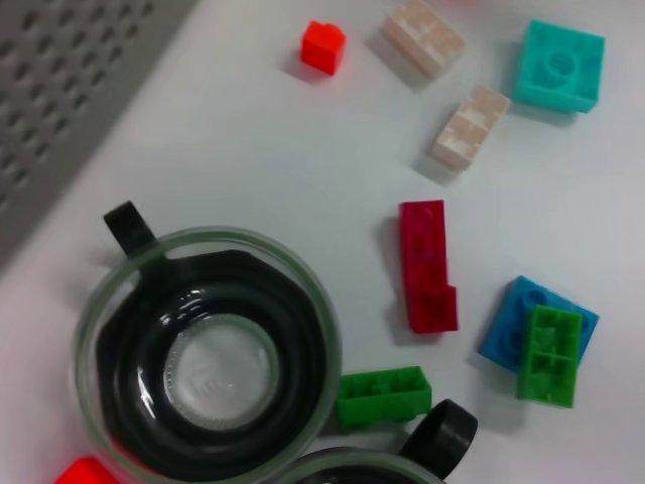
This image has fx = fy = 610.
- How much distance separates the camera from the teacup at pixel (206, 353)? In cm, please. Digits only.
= 21.8
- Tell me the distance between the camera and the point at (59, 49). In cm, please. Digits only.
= 18.2
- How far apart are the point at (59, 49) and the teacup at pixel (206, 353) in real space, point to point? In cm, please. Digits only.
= 10.8
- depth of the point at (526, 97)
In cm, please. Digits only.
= 25.1
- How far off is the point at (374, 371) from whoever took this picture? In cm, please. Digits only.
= 22.1
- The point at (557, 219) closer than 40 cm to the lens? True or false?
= True
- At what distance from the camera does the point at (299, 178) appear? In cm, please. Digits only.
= 24.2
